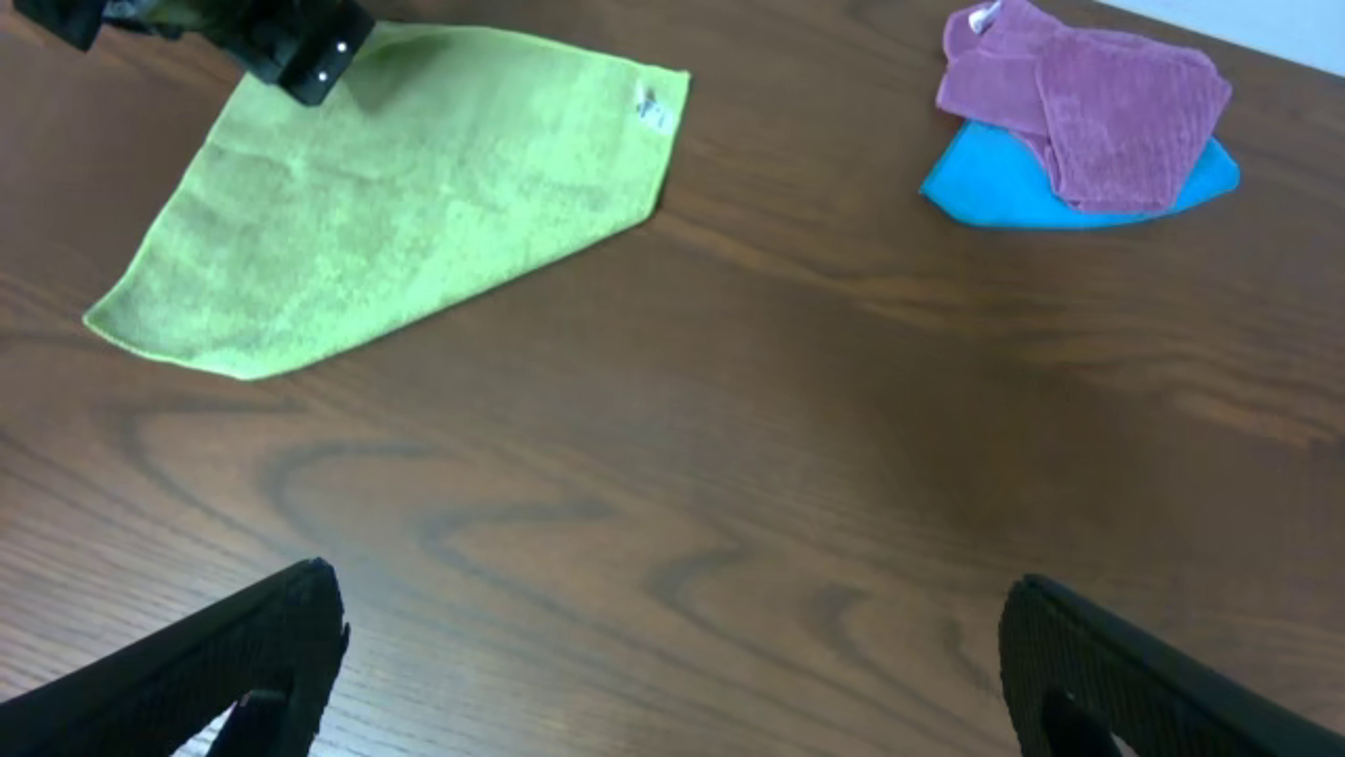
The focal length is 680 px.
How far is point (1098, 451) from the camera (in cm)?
44.3
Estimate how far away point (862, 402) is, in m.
0.44
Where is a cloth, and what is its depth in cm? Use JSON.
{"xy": [402, 192], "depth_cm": 45.6}
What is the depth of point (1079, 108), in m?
0.49
